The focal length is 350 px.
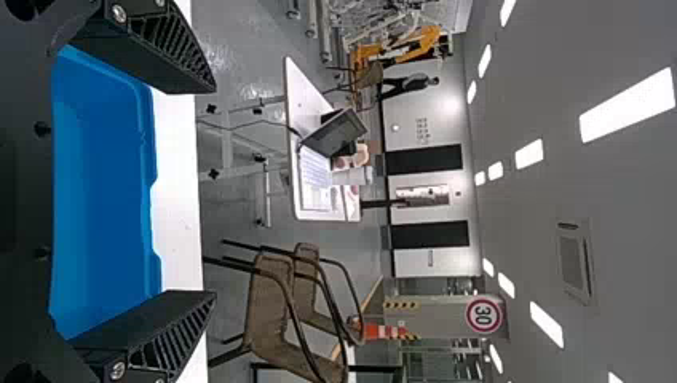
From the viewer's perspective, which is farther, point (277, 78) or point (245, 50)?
point (277, 78)

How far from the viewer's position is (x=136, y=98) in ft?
1.261

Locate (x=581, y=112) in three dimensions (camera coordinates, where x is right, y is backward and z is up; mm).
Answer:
(2407, -3477, 784)

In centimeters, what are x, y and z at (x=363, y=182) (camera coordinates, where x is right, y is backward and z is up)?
(9.5, -170.9, 3.5)

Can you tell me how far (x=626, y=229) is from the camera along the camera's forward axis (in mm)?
2852

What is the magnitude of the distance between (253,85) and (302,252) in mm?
1357

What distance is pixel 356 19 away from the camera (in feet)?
17.641

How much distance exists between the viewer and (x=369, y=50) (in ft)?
21.016

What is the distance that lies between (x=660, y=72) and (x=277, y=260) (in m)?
2.665

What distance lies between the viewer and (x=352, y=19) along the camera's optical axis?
17.668 feet

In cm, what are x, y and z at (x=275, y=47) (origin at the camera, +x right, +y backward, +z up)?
(-60.1, -303.1, 125.5)

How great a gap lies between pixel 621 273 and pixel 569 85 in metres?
1.991

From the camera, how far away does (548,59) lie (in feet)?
13.693

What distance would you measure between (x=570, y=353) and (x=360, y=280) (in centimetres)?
319.5

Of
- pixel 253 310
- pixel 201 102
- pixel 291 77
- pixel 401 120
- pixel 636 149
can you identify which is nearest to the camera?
pixel 291 77

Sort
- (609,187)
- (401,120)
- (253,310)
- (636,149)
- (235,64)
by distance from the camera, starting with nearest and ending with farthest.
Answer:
1. (253,310)
2. (235,64)
3. (636,149)
4. (609,187)
5. (401,120)

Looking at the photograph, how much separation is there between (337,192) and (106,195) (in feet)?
4.549

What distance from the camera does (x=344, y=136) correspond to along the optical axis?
4.773ft

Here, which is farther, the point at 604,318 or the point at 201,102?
the point at 604,318

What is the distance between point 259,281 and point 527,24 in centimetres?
511.7

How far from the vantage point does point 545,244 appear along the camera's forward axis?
4.734m

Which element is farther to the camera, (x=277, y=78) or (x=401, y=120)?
(x=401, y=120)

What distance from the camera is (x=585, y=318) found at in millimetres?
3707
